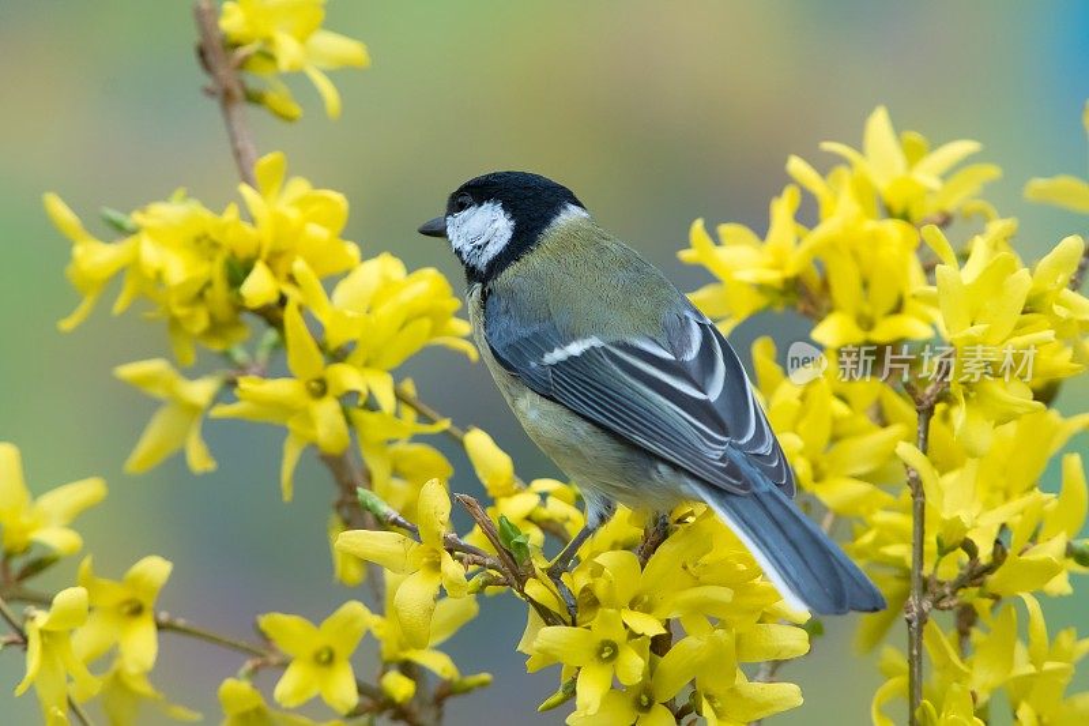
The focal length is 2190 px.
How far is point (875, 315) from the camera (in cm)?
47.6
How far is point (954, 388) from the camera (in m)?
0.421
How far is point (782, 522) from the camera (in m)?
0.423
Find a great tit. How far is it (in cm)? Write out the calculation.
Pixel: (628, 380)
Edges: (456, 192), (840, 609)
Size in pixels = √((840 - 456)² + (609 - 192)²) = 567 px
Physical size ≈ 12.6 cm
Distance = focal length × physical size / size in pixels = 2190 × 12.6 / 567 = 48.7 cm
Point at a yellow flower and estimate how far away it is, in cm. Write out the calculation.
Pixel: (304, 398)
Edges: (264, 422), (347, 364)
Size in pixels = √((347 - 264)² + (422 - 364)²) = 101 px
Physical size ≈ 2.1 cm
Distance = focal length × physical size / size in pixels = 2190 × 2.1 / 101 = 45.5 cm
